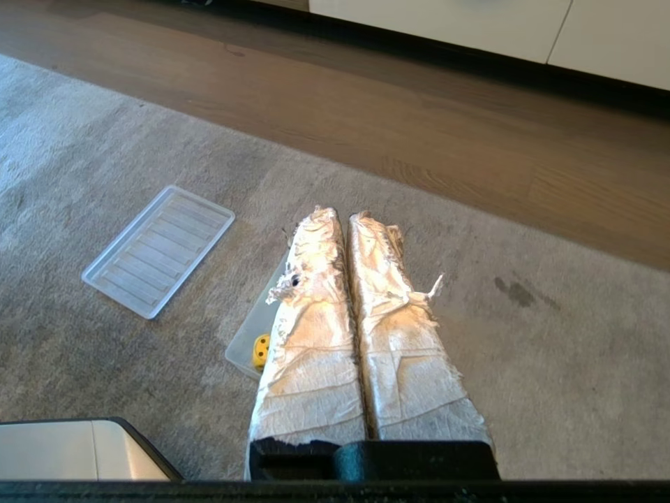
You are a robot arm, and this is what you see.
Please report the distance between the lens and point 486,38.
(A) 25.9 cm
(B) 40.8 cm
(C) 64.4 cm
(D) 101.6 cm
(D) 101.6 cm
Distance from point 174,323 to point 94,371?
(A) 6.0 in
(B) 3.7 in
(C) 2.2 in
(A) 6.0 in
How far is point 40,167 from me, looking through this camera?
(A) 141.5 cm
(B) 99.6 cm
(B) 99.6 cm
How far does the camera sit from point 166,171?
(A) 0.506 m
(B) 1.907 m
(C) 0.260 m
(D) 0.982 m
(D) 0.982 m
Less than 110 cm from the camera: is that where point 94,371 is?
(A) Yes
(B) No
(A) Yes
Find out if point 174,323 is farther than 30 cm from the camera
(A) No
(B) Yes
(B) Yes
